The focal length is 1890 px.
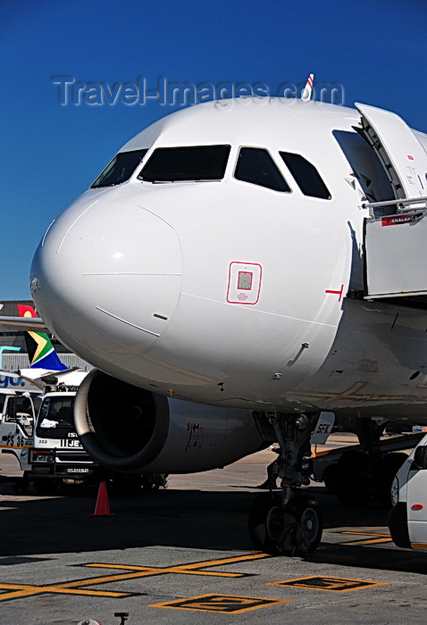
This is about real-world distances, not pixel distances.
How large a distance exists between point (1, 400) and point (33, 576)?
5389 centimetres

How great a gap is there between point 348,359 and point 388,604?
4018 millimetres

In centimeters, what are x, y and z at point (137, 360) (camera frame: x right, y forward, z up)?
(-65, 1617, -41)

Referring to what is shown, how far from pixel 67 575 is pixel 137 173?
3825 mm

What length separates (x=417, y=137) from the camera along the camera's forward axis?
2083 centimetres

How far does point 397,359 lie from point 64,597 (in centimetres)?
520

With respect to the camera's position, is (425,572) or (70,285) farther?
(425,572)

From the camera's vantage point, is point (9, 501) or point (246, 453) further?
point (9, 501)

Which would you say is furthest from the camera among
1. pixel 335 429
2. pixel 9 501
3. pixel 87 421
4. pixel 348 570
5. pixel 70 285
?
pixel 9 501

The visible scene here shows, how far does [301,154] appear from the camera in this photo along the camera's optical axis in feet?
59.9

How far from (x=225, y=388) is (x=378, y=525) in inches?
405

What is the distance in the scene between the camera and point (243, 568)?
1827 centimetres

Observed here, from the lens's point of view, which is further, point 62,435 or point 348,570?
point 62,435

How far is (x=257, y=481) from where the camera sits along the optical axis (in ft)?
151

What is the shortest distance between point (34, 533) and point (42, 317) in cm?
879

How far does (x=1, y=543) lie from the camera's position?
75.4 feet

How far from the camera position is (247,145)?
59.0 ft

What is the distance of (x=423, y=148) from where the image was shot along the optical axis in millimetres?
20016

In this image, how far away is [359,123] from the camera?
20078 mm

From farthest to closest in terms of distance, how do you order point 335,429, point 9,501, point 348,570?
point 9,501 > point 335,429 > point 348,570

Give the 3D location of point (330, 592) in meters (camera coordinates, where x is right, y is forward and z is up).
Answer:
(0.98, 15.86, -2.35)

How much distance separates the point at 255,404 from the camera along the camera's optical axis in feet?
61.8

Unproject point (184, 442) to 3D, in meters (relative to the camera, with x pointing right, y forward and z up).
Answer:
(-0.38, 24.78, -1.71)
